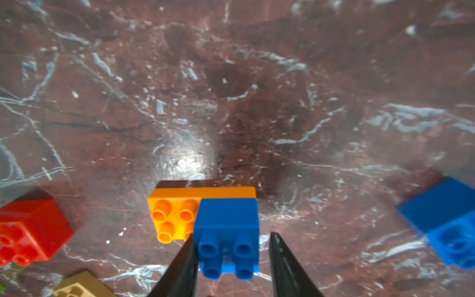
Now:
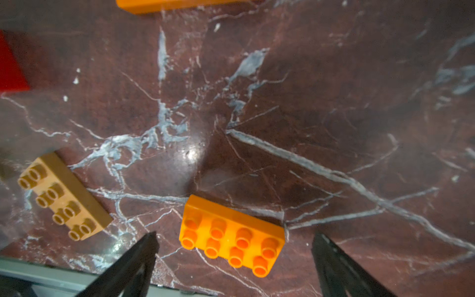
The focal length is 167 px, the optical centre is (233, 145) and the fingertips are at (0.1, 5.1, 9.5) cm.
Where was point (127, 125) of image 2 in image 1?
[161, 260]
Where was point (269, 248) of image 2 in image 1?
out of view
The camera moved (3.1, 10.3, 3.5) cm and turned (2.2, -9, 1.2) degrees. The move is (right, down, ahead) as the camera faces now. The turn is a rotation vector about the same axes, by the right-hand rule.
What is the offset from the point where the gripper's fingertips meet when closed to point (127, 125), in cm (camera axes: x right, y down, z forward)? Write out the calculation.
Match in image 1: (161, 260)
Lens distortion: small, but non-square pixels can throw off triangulation
Depth by eye ≈ 10.2 cm
Right of the camera = (x - centre x) * depth / focal length = (127 - 233) * 10.2 / 167 = -6.5 cm
Down from the camera = (y - centre y) * depth / focal length = (125 - 145) * 10.2 / 167 = -1.2 cm
From the fingertips = (right, down, depth) - fingertips = (-6.5, -1.2, 10.2) - (0.1, 5.1, 9.5) = (-6.6, -6.3, 0.7) cm
Between the fingers? no
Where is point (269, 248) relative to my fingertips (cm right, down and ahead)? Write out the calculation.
Match in image 1: out of view, so can't triangulate
Depth by eye ≈ 9.9 cm
Right of the camera ≈ 2.1 cm
Down from the camera ≈ 5.7 cm
From the fingertips = (right, down, depth) - fingertips = (2.1, 5.7, 9.9) - (0.1, 5.1, 9.5) = (2.0, 0.6, 0.4) cm
Between the fingers? maybe
